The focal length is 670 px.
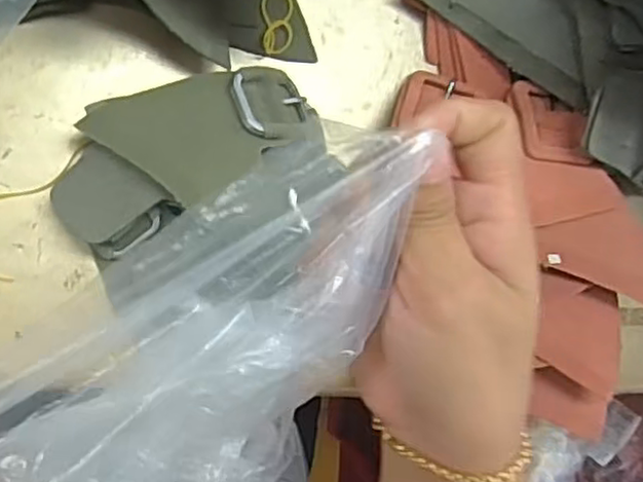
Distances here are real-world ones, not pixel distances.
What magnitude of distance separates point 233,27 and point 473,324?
0.230 m

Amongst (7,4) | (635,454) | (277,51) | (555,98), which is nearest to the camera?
(7,4)

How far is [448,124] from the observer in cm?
23.5

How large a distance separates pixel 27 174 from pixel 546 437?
0.477 metres

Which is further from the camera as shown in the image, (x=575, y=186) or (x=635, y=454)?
(x=635, y=454)

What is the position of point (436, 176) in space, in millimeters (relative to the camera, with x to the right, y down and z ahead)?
(35, -21, 230)

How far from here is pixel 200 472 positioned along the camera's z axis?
0.272 metres

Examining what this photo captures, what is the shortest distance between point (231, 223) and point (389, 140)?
57 millimetres

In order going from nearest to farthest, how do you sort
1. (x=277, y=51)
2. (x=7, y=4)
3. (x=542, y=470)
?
(x=7, y=4), (x=277, y=51), (x=542, y=470)

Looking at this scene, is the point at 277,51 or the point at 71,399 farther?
the point at 277,51

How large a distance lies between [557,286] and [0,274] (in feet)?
1.028

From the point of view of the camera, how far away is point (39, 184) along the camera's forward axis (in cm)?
35.3

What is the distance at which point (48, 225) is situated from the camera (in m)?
0.353

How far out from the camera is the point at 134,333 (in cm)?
20.1

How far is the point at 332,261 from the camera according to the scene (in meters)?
0.216

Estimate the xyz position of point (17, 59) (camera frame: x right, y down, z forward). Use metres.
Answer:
(-0.168, -0.101, 0.346)

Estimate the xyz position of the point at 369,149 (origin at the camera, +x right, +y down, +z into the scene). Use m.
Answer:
(0.013, -0.029, 0.223)

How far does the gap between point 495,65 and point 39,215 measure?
11.08 inches

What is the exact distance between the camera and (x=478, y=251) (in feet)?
0.775

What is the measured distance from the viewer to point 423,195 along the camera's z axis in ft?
0.754

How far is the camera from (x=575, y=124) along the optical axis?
1.425ft

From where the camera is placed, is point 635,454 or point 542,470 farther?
point 635,454

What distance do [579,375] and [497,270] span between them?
9.36 inches
